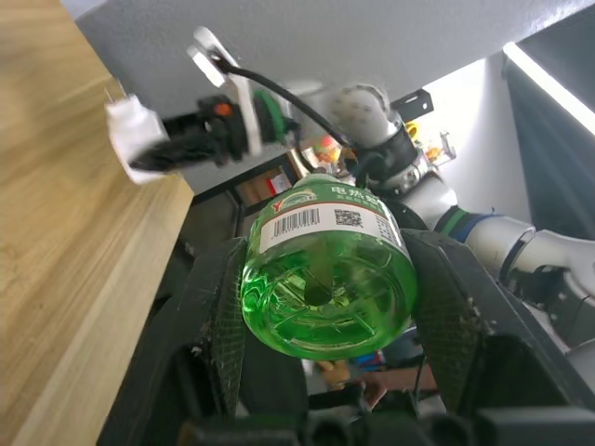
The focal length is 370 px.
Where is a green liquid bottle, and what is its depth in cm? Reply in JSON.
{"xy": [325, 273], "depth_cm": 8.7}
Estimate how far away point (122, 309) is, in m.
0.335
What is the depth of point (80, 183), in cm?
35.9
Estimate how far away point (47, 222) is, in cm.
30.6
